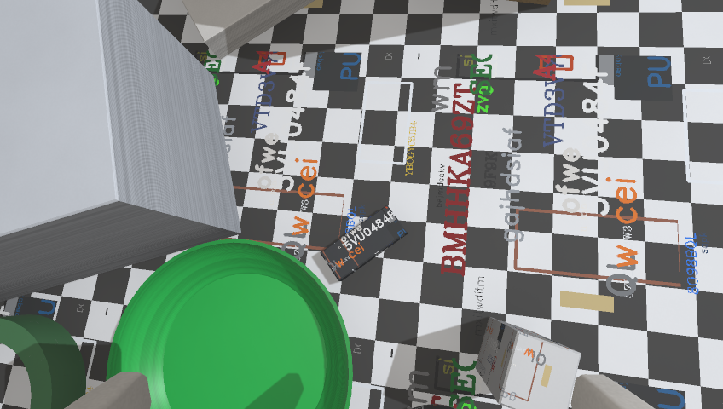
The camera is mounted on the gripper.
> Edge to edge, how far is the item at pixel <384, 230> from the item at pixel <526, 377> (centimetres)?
approximately 7 cm
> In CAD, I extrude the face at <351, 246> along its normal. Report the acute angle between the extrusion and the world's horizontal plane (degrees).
approximately 90°
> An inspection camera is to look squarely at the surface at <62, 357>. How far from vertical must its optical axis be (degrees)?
approximately 90°
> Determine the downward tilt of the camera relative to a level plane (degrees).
approximately 76°
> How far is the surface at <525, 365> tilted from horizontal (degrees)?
approximately 0°
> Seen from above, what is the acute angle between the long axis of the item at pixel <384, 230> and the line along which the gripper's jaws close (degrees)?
approximately 35°
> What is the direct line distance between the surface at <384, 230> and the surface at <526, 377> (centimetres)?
approximately 11 cm
